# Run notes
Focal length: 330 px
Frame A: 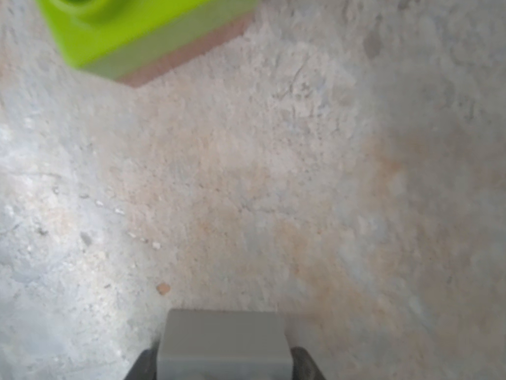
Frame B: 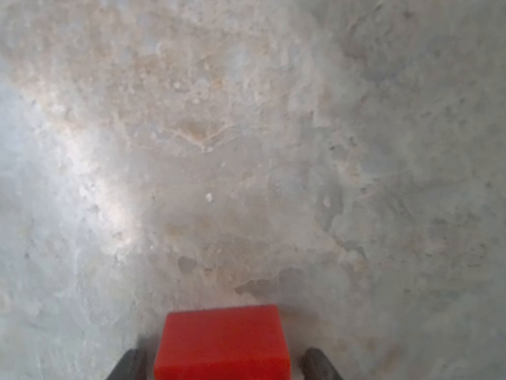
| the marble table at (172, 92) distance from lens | 3 inches |
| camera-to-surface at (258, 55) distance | 3 inches |
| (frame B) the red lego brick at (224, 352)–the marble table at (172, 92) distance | 2 inches |
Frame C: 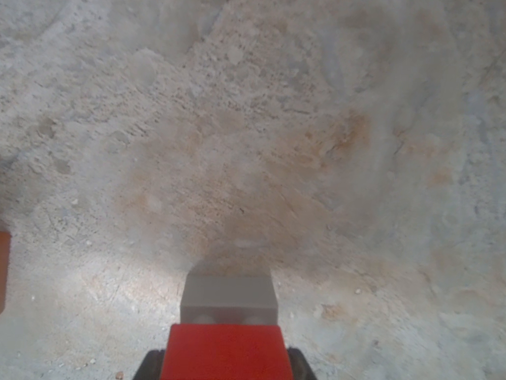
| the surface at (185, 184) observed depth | 5 inches |
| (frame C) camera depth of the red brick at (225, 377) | 3 inches |
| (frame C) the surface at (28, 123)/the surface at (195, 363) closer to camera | the surface at (195, 363) |
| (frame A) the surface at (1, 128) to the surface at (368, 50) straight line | 4 inches |
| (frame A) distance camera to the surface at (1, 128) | 3 inches |
